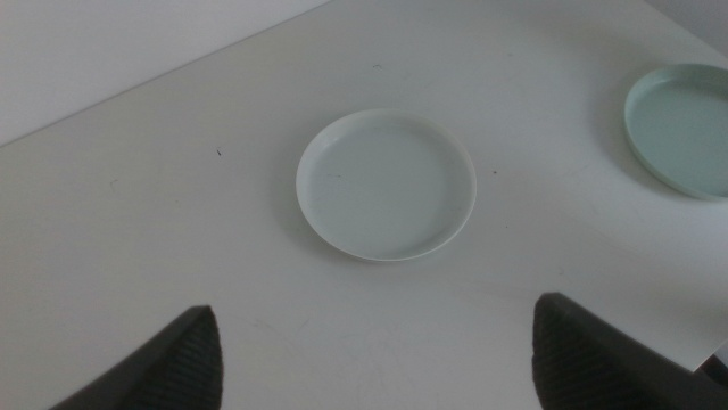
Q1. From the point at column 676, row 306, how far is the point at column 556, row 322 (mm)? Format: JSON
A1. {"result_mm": 459}

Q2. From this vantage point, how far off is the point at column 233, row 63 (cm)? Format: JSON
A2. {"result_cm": 66}

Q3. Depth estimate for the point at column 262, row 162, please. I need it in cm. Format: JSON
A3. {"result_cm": 58}

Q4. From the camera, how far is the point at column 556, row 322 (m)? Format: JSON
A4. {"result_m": 0.10}

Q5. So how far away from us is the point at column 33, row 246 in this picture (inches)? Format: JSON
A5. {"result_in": 21}

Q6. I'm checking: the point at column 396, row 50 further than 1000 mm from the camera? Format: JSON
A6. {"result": false}

